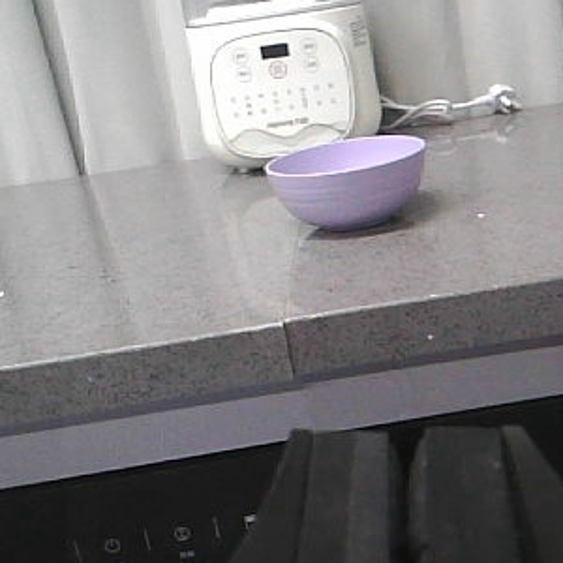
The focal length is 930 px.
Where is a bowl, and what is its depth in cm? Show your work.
Position in the image: (349, 184)
Endpoints: (276, 195), (421, 174)
Span in the image = √((421 - 276)² + (195 - 174)²) = 147 px
Physical span ≈ 11.6 cm
Distance = focal length · physical span / span in the image = 930 · 11.6 / 147 = 73.4 cm
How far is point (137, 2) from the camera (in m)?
1.162
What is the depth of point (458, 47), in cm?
118.7
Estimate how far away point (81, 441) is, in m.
0.605
